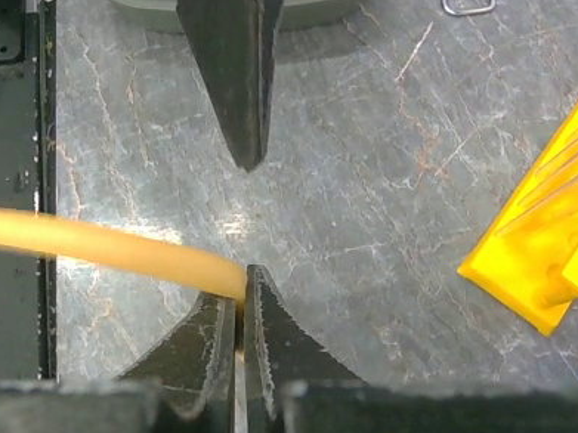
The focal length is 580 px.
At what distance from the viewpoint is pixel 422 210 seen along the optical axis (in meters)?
0.46

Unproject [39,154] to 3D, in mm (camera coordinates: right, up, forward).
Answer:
(-206, 51, 462)

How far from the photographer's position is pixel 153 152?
467mm

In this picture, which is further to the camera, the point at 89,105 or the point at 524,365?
the point at 89,105

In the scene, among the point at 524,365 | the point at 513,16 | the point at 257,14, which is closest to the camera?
the point at 257,14

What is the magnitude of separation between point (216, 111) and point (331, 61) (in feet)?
1.08

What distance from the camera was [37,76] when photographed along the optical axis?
482 mm

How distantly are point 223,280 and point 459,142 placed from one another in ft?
1.32

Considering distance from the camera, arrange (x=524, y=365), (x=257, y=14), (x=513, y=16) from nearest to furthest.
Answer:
(x=257, y=14) < (x=524, y=365) < (x=513, y=16)

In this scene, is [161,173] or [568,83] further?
[568,83]

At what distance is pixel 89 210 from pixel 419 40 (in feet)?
1.03

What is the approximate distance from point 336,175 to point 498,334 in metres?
0.17

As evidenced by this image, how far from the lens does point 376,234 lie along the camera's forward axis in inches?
17.98

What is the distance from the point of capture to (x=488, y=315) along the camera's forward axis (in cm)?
44.3

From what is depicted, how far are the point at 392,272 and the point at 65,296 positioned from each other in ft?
0.82

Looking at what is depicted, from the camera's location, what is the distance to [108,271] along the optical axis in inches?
17.25

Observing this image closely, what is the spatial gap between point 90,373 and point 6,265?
0.11m

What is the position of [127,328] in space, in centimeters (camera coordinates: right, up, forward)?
(-12.0, -8.4, 42.7)

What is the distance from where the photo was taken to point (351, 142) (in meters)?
0.48

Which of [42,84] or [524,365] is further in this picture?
[42,84]

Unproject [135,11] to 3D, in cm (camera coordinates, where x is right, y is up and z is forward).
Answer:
(-12.2, 16.3, 44.6)

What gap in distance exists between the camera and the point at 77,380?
1.361 ft

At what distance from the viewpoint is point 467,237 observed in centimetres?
45.9
